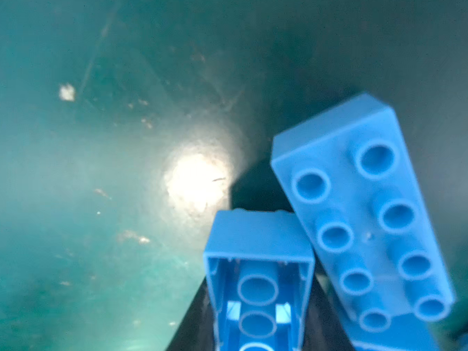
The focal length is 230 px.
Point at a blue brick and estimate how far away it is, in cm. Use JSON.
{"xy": [258, 251], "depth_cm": 6.9}
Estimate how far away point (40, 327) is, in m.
0.138
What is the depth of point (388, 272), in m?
0.069
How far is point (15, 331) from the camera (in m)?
0.142
